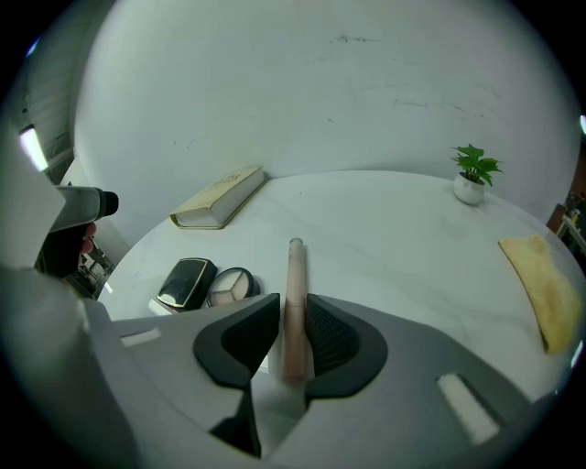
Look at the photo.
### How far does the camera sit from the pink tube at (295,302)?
around 11.1 cm

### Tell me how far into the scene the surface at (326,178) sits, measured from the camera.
around 31.8 cm

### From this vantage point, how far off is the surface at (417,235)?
around 13.8 cm

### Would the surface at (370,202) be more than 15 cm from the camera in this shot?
yes

